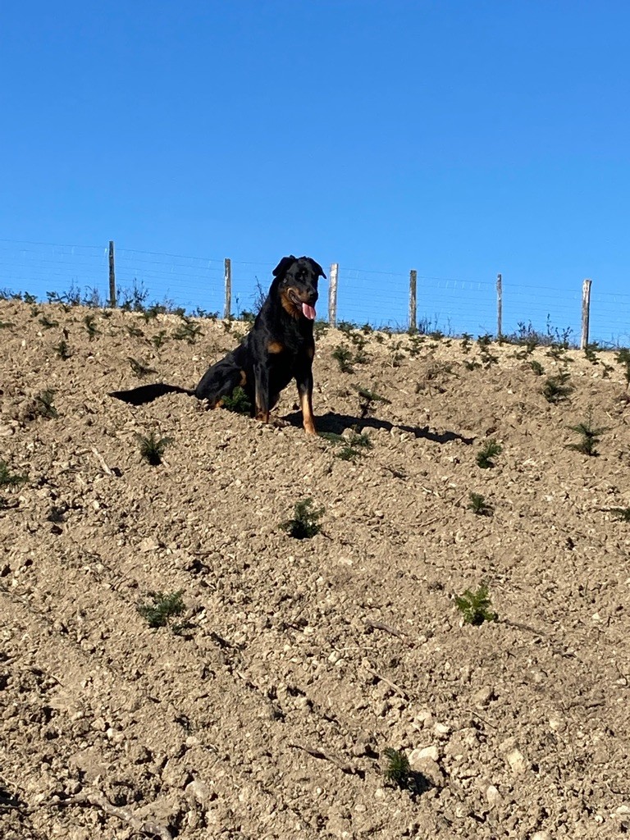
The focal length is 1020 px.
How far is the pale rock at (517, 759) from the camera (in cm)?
455.5
